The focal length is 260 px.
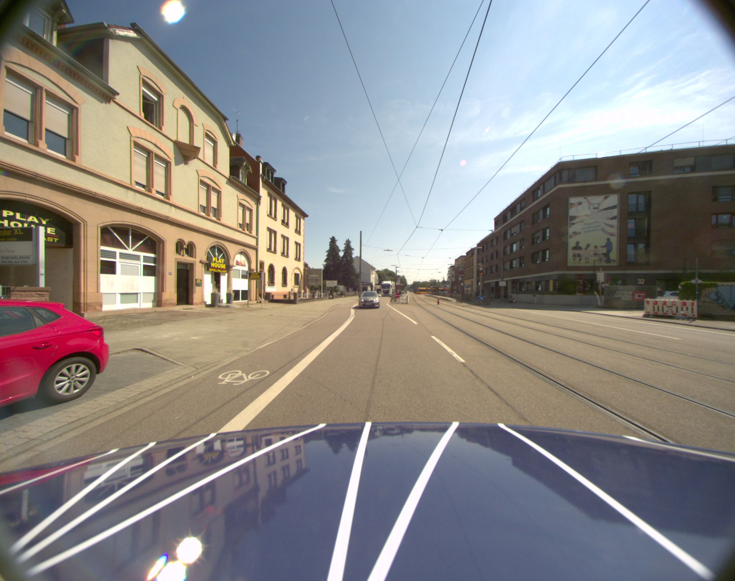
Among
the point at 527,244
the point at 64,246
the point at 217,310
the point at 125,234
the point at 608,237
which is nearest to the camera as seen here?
the point at 64,246

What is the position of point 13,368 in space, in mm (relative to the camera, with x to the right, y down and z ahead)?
(-4173, 878, 3032)

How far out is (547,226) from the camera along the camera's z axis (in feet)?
112

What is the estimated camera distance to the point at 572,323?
1298 centimetres

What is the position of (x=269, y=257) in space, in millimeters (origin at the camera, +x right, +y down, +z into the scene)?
(-9473, -3379, 24543)

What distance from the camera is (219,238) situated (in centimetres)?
1754

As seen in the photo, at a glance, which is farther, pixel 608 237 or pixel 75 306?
pixel 608 237

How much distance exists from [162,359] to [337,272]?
66.1 m

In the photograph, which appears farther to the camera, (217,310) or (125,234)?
(217,310)

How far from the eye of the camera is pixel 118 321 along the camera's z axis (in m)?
10.3

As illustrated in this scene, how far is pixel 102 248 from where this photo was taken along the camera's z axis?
426 inches

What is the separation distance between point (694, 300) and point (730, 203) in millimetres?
24523

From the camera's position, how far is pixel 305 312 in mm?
17496

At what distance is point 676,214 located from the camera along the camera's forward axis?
2859 centimetres

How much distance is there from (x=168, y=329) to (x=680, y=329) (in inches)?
870

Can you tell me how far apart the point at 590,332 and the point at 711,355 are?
350 cm

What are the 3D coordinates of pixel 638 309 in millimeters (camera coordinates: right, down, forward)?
(22746, 1398, 21807)

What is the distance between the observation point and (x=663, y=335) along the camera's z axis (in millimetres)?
10173

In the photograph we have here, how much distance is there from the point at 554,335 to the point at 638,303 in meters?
21.0

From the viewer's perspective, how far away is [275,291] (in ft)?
84.9

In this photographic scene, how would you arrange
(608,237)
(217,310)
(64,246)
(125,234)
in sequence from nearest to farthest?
(64,246) < (125,234) < (217,310) < (608,237)

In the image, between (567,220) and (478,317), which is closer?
(478,317)

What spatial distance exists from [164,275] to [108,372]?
10033 millimetres
